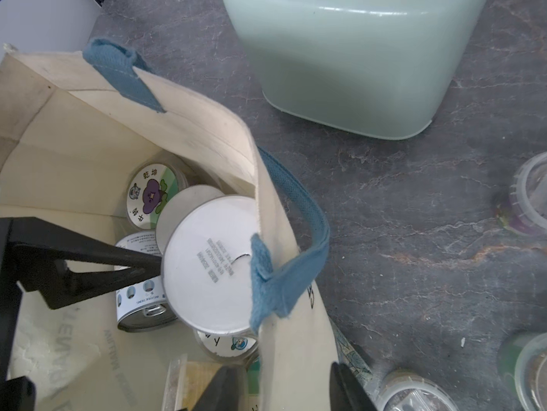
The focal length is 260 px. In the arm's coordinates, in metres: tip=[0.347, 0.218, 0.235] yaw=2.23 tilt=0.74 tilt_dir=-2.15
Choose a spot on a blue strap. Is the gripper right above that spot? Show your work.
Blue strap: at (111, 58)
Going straight down, the gripper lands at: (339, 322)
Error right in the picture ≈ -0.106 m
Error up in the picture ≈ 0.154 m
Picture right, in the arm's axes = (cos(yaw), sin(yaw)) = (cos(2.23), sin(2.23)) = (-0.612, 0.790)
Picture up, in the arm's axes = (-sin(yaw), cos(yaw)) = (-0.790, -0.612)
Move = error right × picture right + error up × picture up = -0.106 × (-0.612, 0.790) + 0.154 × (-0.790, -0.612) = (-0.057, -0.178) m
Goal = tip + move = (0.347, 0.218) + (-0.057, -0.178) = (0.290, 0.040) m
Length of the move = √((-0.057)² + (-0.178)²) = 0.187 m
Lined up (within 0.02 m)? 0.187 ≥ 0.02, so no
